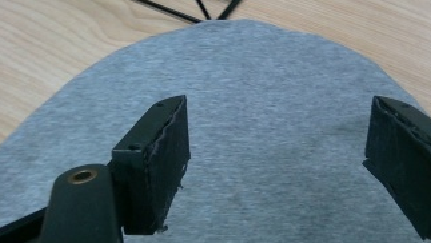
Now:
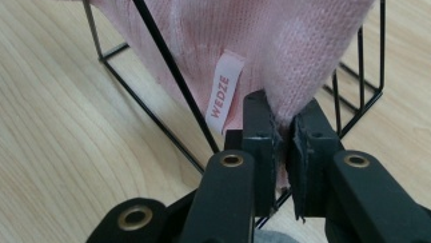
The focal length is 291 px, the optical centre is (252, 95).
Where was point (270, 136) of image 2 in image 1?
on the gripper
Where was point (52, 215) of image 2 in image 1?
[12, 68]
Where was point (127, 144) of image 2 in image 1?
[74, 6]
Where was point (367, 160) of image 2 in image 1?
on the gripper
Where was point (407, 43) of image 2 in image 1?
out of view
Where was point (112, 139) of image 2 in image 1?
[58, 6]
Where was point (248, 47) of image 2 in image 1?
out of view
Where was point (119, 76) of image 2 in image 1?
out of view
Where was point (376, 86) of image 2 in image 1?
out of view
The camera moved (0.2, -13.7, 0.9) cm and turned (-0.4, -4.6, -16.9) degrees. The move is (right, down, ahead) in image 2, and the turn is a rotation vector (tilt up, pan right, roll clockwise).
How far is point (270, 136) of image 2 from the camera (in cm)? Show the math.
Match in image 1: it moves with the camera, so can't triangulate
Depth ≈ 8.0 cm
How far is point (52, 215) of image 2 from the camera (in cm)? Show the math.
Match in image 1: (12, 68)
Lens distortion: small
With the camera's turn undone = (12, 68) rotated by (0.4, 4.6, 16.9) degrees = (65, 6)
Parallax in y = 6 − 215 = -209 px
Pixels from centre = 6 − 95 = -89 px
Depth = (focal length × move down − pixels from centre × move ahead) ÷ parallax = (291 × (-13.7) − (-89) × 0.9) ÷ (-209) = (-3986.7 − (-80.1)) ÷ (-209) = -3906.6 ÷ (-209) = 18.7 cm
